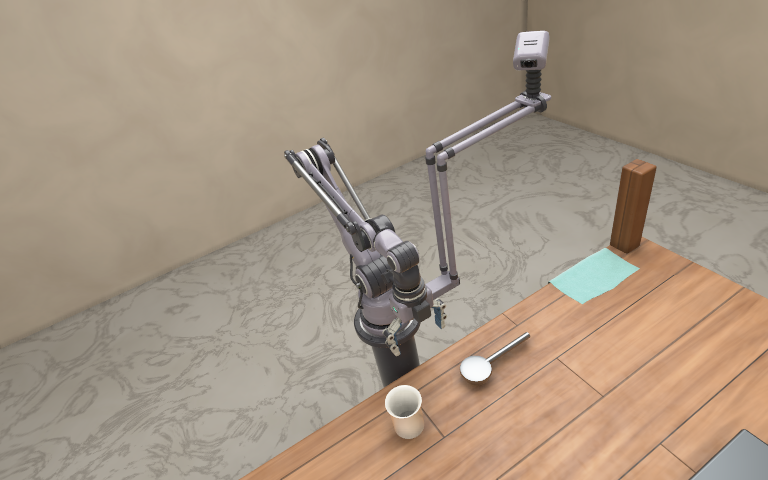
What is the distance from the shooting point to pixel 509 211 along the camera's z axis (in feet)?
9.50

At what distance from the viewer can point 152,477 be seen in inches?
74.73

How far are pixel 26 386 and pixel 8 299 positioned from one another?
52.6 centimetres

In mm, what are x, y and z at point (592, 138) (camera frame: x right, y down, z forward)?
(1550, -755, 3422)

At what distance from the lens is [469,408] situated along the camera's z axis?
103.0 cm

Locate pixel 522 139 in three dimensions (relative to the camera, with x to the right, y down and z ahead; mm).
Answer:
(1081, -784, 3592)

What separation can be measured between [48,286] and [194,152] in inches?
44.98

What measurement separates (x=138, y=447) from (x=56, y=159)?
1526 mm

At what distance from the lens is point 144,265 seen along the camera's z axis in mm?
2911

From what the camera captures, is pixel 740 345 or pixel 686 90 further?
pixel 686 90

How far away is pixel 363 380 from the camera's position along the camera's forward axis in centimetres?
209.4

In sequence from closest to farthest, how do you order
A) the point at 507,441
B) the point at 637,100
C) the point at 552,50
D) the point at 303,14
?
the point at 507,441 → the point at 303,14 → the point at 637,100 → the point at 552,50

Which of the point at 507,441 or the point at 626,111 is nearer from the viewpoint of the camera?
the point at 507,441

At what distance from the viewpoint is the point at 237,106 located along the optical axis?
9.035 ft

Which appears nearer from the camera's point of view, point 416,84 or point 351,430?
point 351,430

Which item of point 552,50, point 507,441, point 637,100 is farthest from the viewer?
point 552,50

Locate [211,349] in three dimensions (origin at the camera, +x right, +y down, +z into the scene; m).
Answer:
(-0.902, 0.572, 2.406)

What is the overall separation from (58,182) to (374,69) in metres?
1.98

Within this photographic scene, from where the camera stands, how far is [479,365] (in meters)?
1.08

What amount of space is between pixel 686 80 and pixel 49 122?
3.52 meters

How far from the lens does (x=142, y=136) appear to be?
2566 millimetres

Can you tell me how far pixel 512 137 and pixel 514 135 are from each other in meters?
0.04

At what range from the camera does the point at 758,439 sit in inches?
31.48
